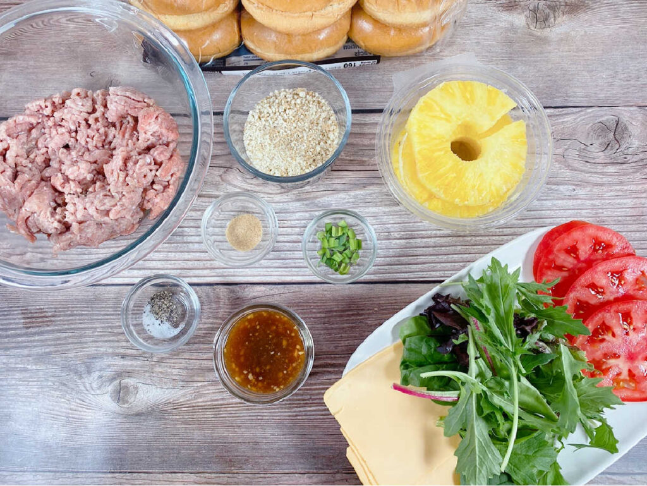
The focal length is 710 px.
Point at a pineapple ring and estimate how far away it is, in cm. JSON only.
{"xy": [469, 143], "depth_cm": 50.2}
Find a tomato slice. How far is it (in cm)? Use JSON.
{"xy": [580, 255], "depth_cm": 48.3}
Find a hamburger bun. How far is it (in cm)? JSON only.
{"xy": [294, 43], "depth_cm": 50.2}
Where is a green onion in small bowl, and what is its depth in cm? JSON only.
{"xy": [340, 246], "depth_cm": 51.9}
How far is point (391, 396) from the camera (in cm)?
48.0
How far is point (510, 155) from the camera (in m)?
0.49
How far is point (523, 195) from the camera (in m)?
0.51
